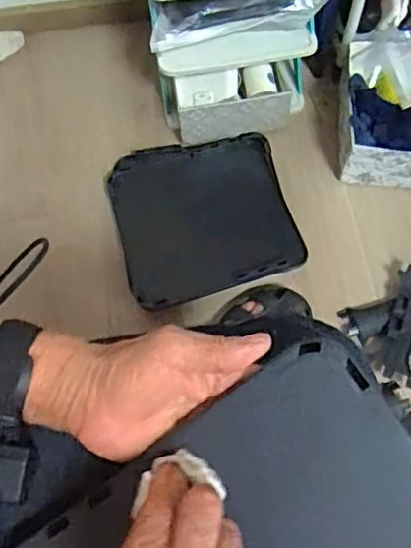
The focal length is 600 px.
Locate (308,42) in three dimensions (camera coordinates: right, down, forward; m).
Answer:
(0.151, -0.338, 0.837)

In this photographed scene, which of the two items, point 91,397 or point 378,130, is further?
point 378,130

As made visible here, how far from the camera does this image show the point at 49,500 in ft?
1.326

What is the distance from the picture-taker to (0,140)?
990mm

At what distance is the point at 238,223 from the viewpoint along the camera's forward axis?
0.943m

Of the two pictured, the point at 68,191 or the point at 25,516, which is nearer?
the point at 25,516

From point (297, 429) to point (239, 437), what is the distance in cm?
3.4

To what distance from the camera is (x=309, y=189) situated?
947mm

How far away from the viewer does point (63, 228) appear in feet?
3.090

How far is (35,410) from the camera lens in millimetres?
375

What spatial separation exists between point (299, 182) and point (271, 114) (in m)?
0.116

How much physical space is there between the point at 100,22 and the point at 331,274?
0.618 m

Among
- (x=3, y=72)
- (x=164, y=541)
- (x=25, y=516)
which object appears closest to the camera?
(x=164, y=541)

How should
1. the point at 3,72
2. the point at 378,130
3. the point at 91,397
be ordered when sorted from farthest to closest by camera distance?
1. the point at 3,72
2. the point at 378,130
3. the point at 91,397

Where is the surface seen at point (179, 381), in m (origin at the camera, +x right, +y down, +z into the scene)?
(-0.015, 0.058, 0.363)

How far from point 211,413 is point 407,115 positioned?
0.598m

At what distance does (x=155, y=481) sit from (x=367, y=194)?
69.3 centimetres

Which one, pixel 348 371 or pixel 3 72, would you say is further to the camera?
pixel 3 72

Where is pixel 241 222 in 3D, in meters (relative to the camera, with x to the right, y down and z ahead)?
(0.056, -0.084, 0.944)

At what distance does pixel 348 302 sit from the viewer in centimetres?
89.9

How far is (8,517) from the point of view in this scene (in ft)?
1.315

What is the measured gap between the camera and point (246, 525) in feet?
1.228

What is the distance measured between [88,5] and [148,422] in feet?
2.898
